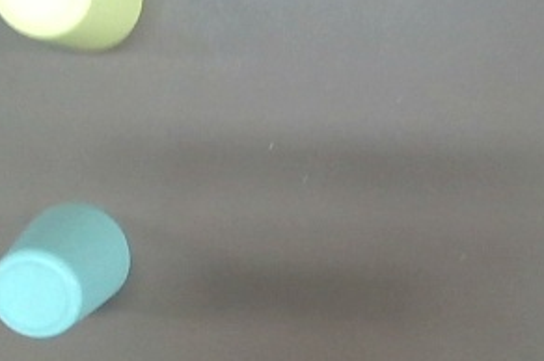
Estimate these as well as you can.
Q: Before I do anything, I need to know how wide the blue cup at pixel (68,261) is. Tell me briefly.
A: roughly 6.4cm
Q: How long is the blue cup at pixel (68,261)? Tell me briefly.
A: around 9.7cm
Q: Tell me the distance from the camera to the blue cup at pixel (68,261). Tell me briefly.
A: Around 42.9cm.
